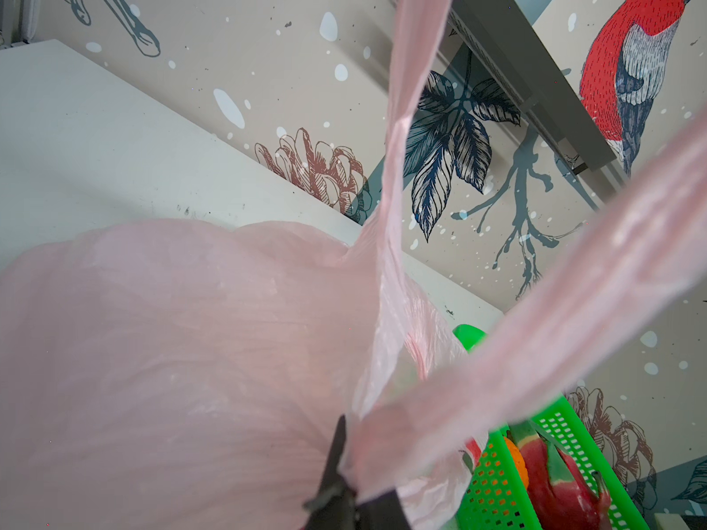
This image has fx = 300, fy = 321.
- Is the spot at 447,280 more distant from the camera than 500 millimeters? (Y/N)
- Y
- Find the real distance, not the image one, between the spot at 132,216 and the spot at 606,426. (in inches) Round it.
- 39 inches
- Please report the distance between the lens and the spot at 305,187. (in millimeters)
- 615 millimeters
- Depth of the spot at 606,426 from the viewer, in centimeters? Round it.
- 70 centimeters
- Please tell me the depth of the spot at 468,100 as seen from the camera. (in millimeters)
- 564 millimeters
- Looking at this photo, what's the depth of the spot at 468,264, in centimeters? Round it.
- 82 centimeters
